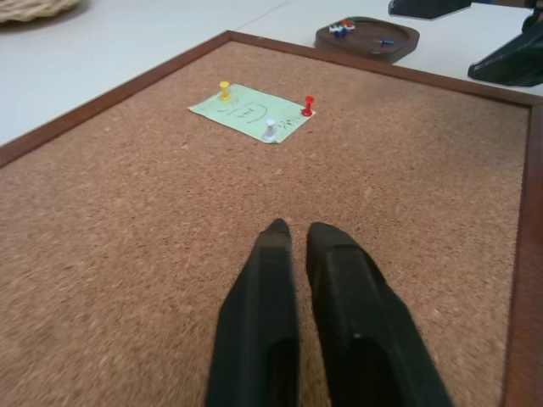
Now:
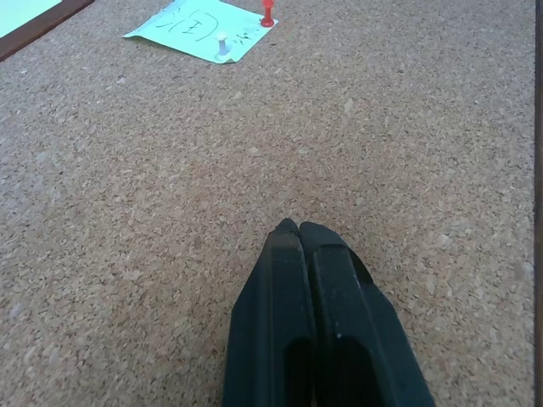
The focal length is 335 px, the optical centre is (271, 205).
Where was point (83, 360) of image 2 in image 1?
[143, 372]
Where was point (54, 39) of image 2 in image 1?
[133, 104]
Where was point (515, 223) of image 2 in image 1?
[495, 307]
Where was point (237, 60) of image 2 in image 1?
[280, 142]
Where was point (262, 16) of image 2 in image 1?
[303, 107]
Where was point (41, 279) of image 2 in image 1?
[114, 302]
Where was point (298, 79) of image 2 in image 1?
[328, 164]
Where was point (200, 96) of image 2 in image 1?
[248, 168]
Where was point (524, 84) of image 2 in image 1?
[512, 191]
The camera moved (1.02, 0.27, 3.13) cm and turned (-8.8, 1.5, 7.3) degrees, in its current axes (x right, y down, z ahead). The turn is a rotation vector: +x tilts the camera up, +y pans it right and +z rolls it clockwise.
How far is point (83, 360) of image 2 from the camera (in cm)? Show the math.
Same point in image 1: (143, 372)
Lens distortion: small
Corrected for the turn = (143, 372) rotated by (8.8, -1.5, -7.3) degrees = (159, 327)
Shift in x = 159 − 83 = 76 px
Pixels from centre = 159 − 271 = -112 px
Depth = (focal length × move right − pixels from centre × move ahead) ÷ shift = (335 × 1.02 − (-112) × 3.13) ÷ 76 = (341.7 − (-350.56)) ÷ 76 = 692.26 ÷ 76 = 9.1 cm
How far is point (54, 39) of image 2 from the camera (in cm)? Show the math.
Same point in image 1: (133, 104)
Lens distortion: small
Corrected for the turn = (133, 104) rotated by (8.8, -1.5, -7.3) degrees = (98, 64)
Shift in x = 98 − 54 = 44 px
Pixels from centre = 98 − 271 = -173 px
Depth = (focal length × move right − pixels from centre × move ahead) ÷ shift = (335 × 1.02 − (-173) × 3.13) ÷ 44 = (341.7 − (-541.49)) ÷ 44 = 883.19 ÷ 44 = 20.1 cm
